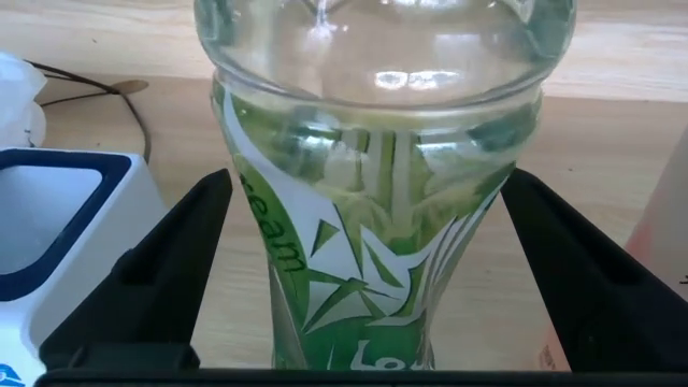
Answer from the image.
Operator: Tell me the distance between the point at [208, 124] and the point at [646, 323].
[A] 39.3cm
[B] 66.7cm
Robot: A
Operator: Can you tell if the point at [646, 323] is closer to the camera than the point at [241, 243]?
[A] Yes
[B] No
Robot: A
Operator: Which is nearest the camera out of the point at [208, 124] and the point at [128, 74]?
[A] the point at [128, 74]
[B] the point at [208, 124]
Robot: B
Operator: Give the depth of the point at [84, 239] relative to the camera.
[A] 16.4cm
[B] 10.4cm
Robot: A
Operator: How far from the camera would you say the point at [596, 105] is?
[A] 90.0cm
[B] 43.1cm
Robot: B
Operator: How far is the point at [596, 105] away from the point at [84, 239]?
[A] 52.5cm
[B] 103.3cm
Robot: A
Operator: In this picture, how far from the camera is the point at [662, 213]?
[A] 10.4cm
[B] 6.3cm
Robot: A
